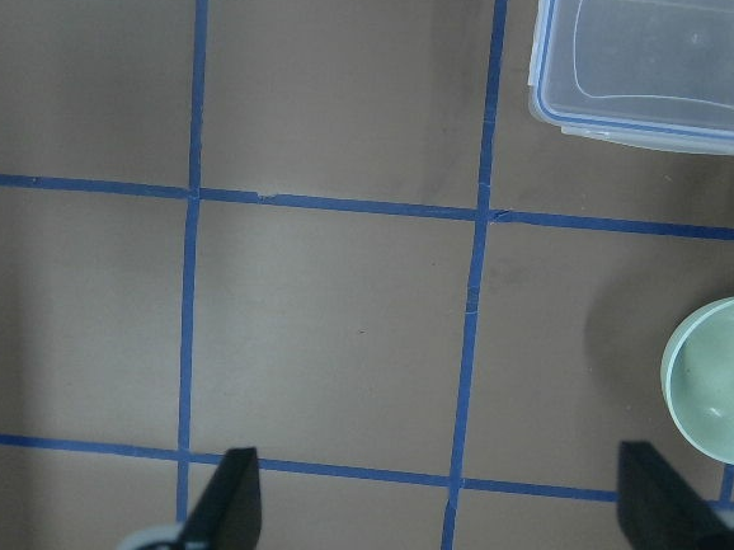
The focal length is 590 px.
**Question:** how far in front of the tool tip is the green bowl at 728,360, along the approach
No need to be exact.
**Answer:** approximately 33 centimetres

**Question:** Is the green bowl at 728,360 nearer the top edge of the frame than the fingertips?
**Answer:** yes

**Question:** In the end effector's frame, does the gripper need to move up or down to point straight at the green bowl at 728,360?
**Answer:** down

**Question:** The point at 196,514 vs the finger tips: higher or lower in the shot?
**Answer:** lower

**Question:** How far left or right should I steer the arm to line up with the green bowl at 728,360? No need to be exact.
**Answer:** 27 centimetres right

